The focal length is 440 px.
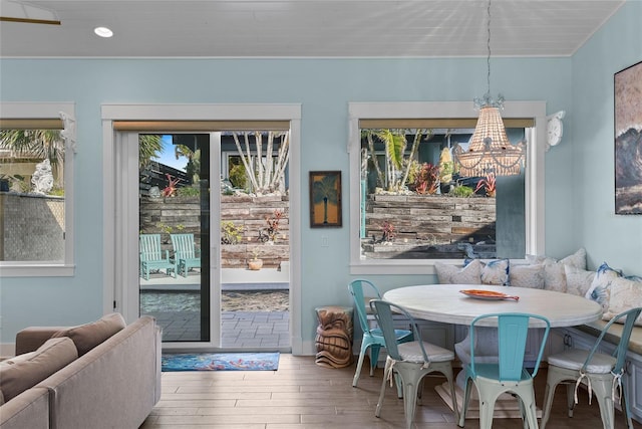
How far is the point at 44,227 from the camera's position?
4141mm

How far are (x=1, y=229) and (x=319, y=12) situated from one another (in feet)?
11.6

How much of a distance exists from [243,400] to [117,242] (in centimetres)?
205

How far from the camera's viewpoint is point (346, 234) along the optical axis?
410 centimetres

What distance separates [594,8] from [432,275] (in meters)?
2.54

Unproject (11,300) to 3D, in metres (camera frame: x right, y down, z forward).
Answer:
(-2.86, 0.80, 4.04)

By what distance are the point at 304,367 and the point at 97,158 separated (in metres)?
2.68

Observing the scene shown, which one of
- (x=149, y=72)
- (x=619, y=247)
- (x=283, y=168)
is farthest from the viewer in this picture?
(x=283, y=168)

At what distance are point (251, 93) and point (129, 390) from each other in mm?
2727

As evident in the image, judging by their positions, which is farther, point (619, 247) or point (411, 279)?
point (411, 279)

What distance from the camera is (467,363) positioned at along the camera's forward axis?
2713 millimetres

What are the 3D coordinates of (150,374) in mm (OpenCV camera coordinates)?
(-1036, 971, 2660)

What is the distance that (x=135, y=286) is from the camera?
4211 millimetres

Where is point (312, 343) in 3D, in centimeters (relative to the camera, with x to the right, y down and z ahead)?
(-8, 119, 406)

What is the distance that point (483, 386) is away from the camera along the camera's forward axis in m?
2.33

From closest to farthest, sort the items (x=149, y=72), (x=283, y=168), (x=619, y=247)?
(x=619, y=247) → (x=149, y=72) → (x=283, y=168)

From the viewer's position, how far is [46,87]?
405 cm

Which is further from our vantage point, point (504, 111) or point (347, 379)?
point (504, 111)

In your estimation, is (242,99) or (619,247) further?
(242,99)

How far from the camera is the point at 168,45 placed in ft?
12.8

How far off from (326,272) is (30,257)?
2798 mm

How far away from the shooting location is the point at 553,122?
3.95 meters

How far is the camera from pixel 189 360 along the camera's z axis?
389 centimetres
